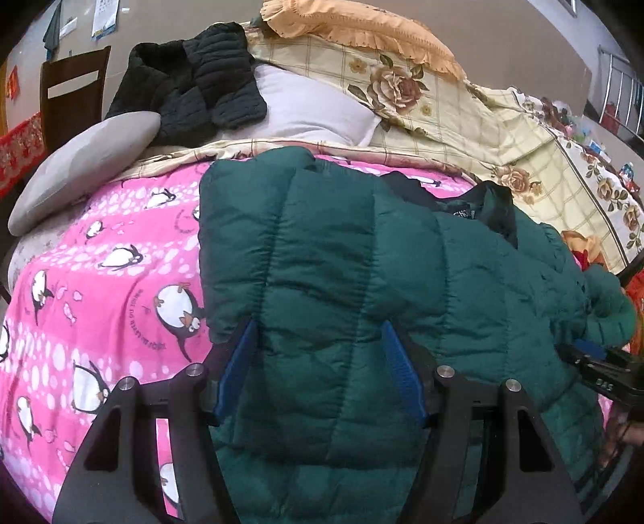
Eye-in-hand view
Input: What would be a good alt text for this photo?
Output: Black grippers with blue pads reach toward a green puffer jacket laid over a pink penguin blanket.
Input: Estimate the distance between the camera and the point at x=186, y=102. Give it in inches. Digits only.
Output: 16.6
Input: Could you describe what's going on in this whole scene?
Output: A dark green quilted jacket is spread out over a pink blanket with penguins on it, with black gripper jaws with blue pads reaching in from the bottom. Behind it are a grey cushion, a white pillow, a dark folded puffy garment and cream floral fabric. A wooden chair stands in the background at the upper left.
Input: Please determine how far apart the point at x=178, y=399 and the dark green quilted puffer jacket at x=362, y=262 are. Give it in inches. Digits only.
Output: 3.7
Input: Work out how far the dark green quilted puffer jacket at x=362, y=262 is from the camera's viewpoint. Give it in inches. Digits only.
Output: 4.5
Input: which is deeper the point at x=131, y=170 or the point at x=211, y=95
Output: point at x=211, y=95
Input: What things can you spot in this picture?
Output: Green jacket, pink penguin blanket, pillows, dark puffy garment, floral fabric, wooden chair, black grippers
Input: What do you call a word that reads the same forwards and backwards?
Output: It's called a palindrome, like "level".
